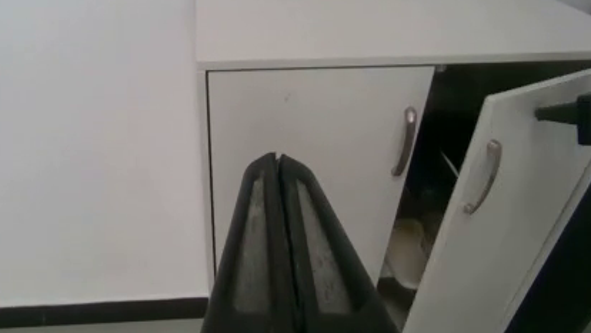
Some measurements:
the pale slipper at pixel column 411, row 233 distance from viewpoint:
0.859 metres
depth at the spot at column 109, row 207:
0.862 metres
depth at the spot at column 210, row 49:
0.460 metres
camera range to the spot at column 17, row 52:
0.670 metres
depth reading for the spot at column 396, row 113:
0.524 metres
